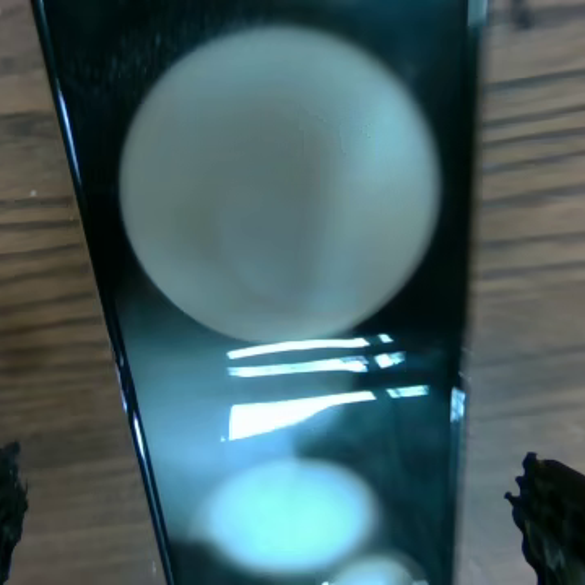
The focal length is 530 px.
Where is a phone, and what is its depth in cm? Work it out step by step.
Pixel: (298, 421)
Endpoints: (99, 292), (467, 292)
Apparent size = 467 - 99 = 368 px
Physical size ≈ 7.3 cm
Distance from the camera = focal length * physical size / apparent size = 530 * 7.3 / 368 = 10.5 cm
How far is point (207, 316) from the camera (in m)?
0.104
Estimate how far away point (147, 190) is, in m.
0.096
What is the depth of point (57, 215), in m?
0.102
